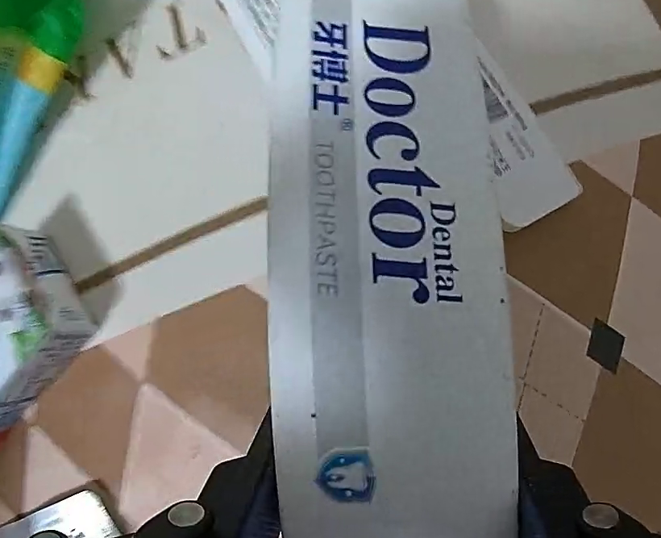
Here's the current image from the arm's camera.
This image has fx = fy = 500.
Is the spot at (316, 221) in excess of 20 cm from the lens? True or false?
false
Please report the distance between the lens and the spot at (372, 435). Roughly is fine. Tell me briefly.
Approximately 8 cm.
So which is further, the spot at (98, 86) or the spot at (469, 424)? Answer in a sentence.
The spot at (98, 86) is more distant.
